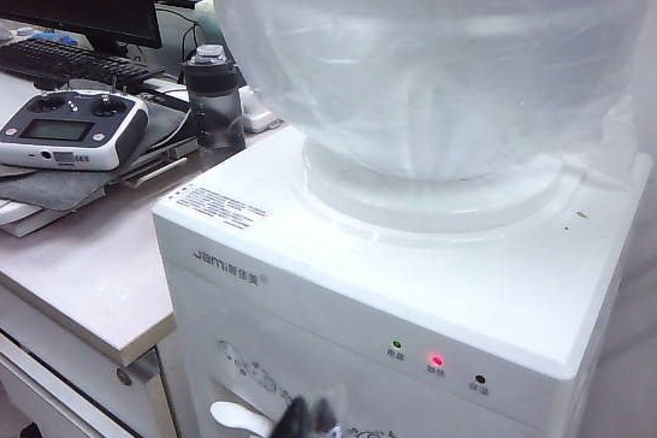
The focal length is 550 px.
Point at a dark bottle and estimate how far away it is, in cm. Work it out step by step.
Pixel: (213, 101)
Edge pixels: (204, 46), (225, 148)
Apparent span = sqrt((225 - 204)^2 + (148 - 46)^2) = 104 px
Real span: about 14.6 cm
Distance = focal length * real span / apparent span = 550 * 14.6 / 104 = 77.2 cm
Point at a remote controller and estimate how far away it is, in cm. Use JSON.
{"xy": [66, 126], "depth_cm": 74.2}
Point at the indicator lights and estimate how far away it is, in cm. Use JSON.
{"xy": [434, 361], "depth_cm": 29.6}
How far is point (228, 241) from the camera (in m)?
0.360
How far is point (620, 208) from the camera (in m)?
0.378
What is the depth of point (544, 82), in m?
0.284
